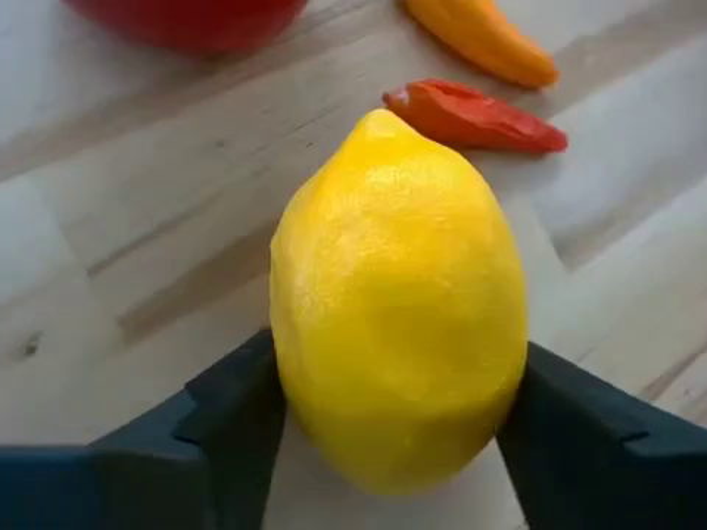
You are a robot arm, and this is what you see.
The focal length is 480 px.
The lemon at (396, 301) is roughly 4.5 cm across.
The lemon at (396, 301) appears at a camera distance of 7.5 cm.
From one end to the other, the lemon at (396, 301) is roughly 6.9 cm.
